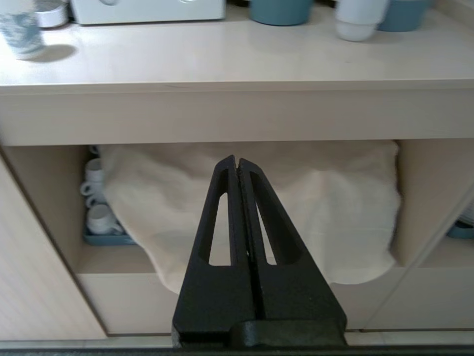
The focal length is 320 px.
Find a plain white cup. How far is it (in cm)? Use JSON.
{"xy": [102, 224], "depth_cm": 79.9}
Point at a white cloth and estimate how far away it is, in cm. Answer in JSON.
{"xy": [330, 177], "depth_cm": 71.2}
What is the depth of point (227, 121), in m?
0.476
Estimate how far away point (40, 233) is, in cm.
63.8
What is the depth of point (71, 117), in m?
0.467
